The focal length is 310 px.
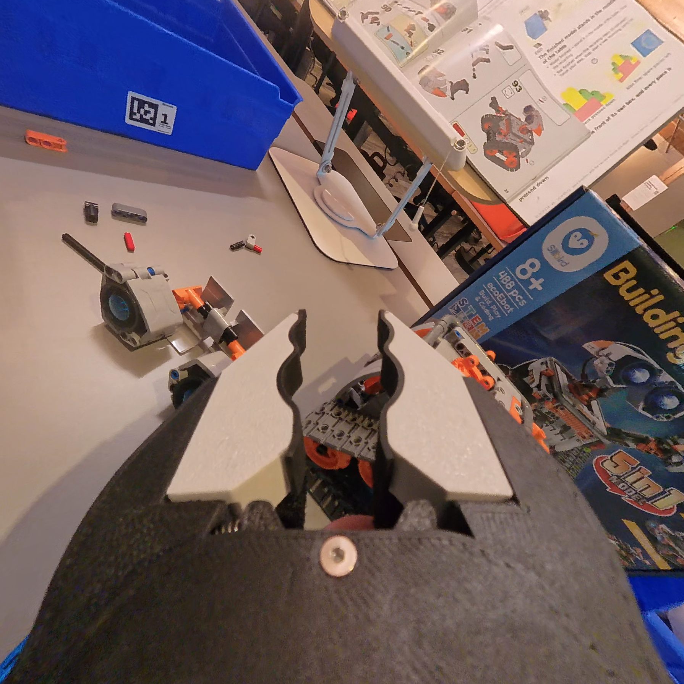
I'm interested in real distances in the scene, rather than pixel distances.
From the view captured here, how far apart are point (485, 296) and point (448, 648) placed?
332 millimetres

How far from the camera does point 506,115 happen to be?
0.34 meters

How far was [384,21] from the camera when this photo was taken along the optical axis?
0.34 metres

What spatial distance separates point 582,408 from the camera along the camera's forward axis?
0.29m

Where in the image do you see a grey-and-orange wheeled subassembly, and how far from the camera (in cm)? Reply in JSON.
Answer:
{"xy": [141, 306], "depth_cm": 18.2}

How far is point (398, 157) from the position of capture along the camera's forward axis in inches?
72.58

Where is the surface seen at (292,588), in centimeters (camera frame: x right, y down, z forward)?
(-0.7, 3.7, 4.6)

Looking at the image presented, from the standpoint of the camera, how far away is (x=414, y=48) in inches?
13.27

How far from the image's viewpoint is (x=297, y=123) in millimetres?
586

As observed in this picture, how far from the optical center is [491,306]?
32.6 centimetres

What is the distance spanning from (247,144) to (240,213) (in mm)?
93

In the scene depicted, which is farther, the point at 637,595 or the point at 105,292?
the point at 637,595

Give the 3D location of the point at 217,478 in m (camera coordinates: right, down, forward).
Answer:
(-0.026, 0.029, 0.065)

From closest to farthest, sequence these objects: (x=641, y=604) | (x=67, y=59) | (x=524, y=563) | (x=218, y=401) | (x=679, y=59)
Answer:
(x=524, y=563) < (x=218, y=401) < (x=67, y=59) < (x=641, y=604) < (x=679, y=59)

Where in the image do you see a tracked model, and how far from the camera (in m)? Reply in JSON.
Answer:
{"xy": [340, 429], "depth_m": 0.197}

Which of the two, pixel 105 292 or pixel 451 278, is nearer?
pixel 105 292

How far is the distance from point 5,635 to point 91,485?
0.182ft

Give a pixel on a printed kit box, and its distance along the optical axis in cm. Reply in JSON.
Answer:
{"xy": [594, 354], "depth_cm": 27.4}

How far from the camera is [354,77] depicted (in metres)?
0.37

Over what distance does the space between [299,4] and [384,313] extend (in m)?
2.91
